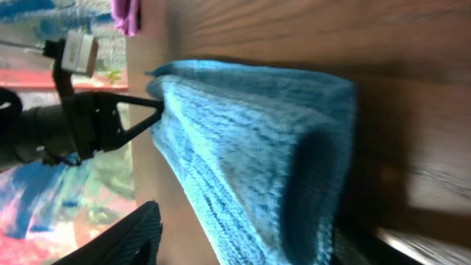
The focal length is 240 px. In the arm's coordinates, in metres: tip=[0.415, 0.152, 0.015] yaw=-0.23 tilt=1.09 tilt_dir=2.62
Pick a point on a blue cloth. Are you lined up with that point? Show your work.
Blue cloth: at (252, 132)
Where the gripper would land if it went straight down: (291, 202)
Gap right in the picture ≈ -0.002 m
Gap up in the picture ≈ 0.033 m
Picture right, in the arm's axes = (cos(yaw), sin(yaw)) = (cos(-0.23), sin(-0.23)) = (0.974, -0.228)
Picture up, in the arm's axes = (-sin(yaw), cos(yaw)) = (0.228, 0.974)
Move = gap right * picture right + gap up * picture up = -0.002 * (0.974, -0.228) + 0.033 * (0.228, 0.974) = (0.006, 0.033) m
New position = tip + move = (0.415, 0.152) + (0.006, 0.033) = (0.421, 0.185) m
Distance to move = sqrt(0.006^2 + 0.033^2) = 0.034 m
Lined up (within 0.02 m)? 0.034 >= 0.02, so no
